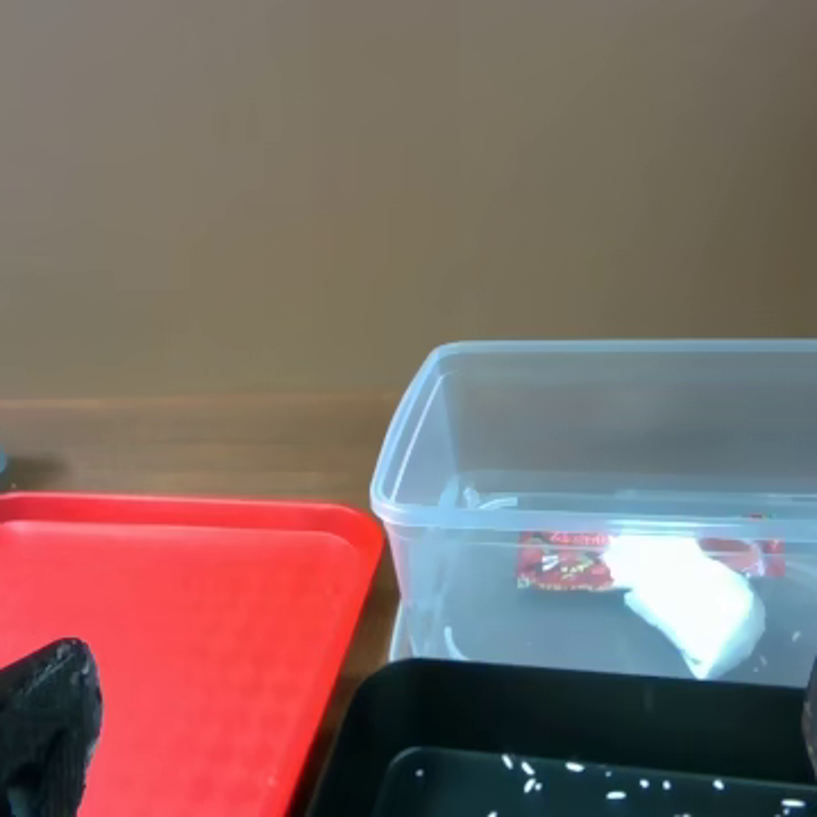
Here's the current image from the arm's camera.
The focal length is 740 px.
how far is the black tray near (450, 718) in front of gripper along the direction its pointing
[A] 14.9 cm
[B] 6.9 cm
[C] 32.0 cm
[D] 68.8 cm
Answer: A
